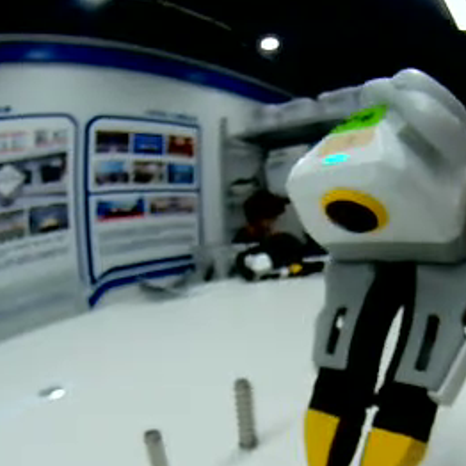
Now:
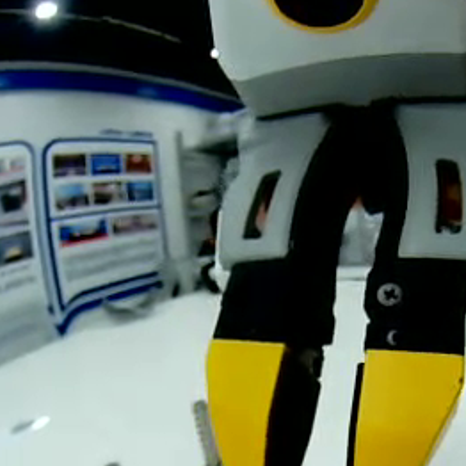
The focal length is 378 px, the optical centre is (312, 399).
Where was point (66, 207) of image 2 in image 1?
[105, 182]
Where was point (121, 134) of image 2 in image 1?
[166, 116]
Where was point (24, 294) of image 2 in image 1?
[56, 264]
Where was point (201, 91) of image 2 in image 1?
[249, 80]
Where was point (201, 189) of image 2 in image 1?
[241, 177]
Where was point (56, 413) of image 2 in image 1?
[86, 381]
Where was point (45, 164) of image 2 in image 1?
[87, 139]
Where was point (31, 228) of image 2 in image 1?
[68, 200]
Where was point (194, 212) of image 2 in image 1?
[232, 199]
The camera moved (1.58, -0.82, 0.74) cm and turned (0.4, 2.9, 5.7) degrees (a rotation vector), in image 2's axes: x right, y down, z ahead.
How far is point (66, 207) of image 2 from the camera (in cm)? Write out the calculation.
Match in image 1: (105, 182)
Lens distortion: too large to triangulate
Depth by eye: about 170.7 cm
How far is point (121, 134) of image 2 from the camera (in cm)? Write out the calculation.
Match in image 1: (166, 116)
Lens distortion: too large to triangulate
Depth by eye: about 185.9 cm
